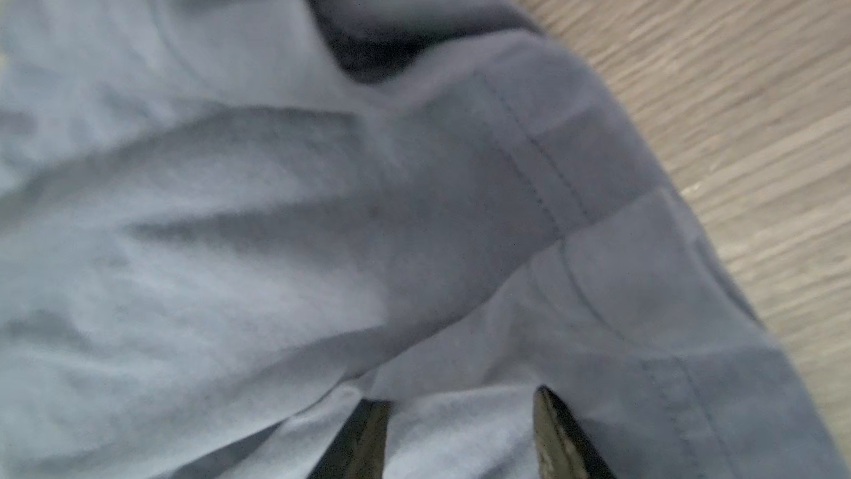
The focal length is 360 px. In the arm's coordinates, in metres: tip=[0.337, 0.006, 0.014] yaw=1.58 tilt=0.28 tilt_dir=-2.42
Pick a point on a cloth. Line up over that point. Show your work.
Cloth: at (317, 200)
Going straight down, the gripper lands at: (475, 401)
Offset right in the picture ≈ -0.037 m
Offset up in the picture ≈ 0.051 m
Picture right, in the arm's axes = (cos(yaw), sin(yaw)) = (cos(1.58), sin(1.58)) = (-0.009, 1.000)
Picture up, in the arm's axes = (-sin(yaw), cos(yaw)) = (-1.000, -0.009)
Move = offset right × picture right + offset up × picture up = -0.037 × (-0.009, 1.000) + 0.051 × (-1.000, -0.009) = (-0.051, -0.037) m
New position = tip + move = (0.337, 0.006) + (-0.051, -0.037) = (0.286, -0.031) m
Distance to move = √((-0.051)² + (-0.037)²) = 0.063 m
Lined up already (within 0.02 m)? 0.063 ≥ 0.02, so no
